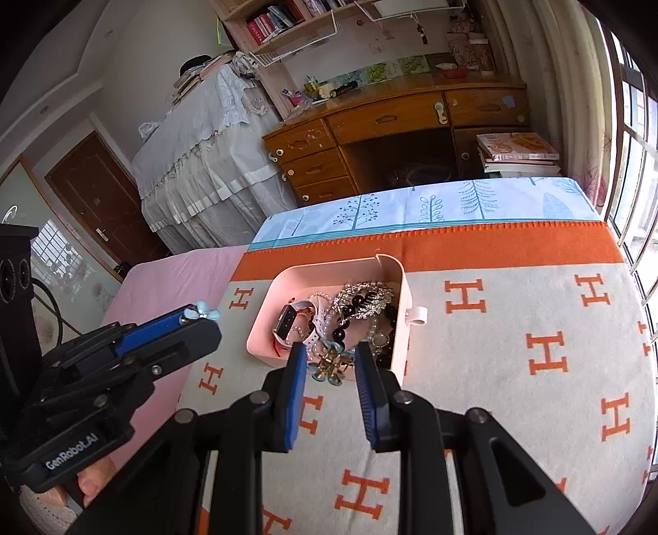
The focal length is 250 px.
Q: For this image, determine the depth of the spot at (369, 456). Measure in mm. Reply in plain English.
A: The spot at (369, 456) appears at a camera distance of 193mm.
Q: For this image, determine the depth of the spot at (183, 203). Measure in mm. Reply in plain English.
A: The spot at (183, 203) appears at a camera distance of 1438mm.
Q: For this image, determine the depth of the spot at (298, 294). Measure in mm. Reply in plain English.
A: The spot at (298, 294) appears at a camera distance of 359mm.
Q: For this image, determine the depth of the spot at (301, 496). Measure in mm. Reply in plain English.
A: The spot at (301, 496) appears at a camera distance of 186mm.
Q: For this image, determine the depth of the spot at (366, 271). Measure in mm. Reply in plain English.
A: The spot at (366, 271) appears at a camera distance of 300mm.
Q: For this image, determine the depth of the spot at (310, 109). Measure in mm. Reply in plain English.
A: The spot at (310, 109) appears at a camera distance of 1056mm.
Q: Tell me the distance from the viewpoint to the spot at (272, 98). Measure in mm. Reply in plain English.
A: The spot at (272, 98) appears at a camera distance of 1072mm.
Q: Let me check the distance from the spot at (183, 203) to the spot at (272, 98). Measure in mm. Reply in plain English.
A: The Euclidean distance from the spot at (183, 203) to the spot at (272, 98) measures 902mm.
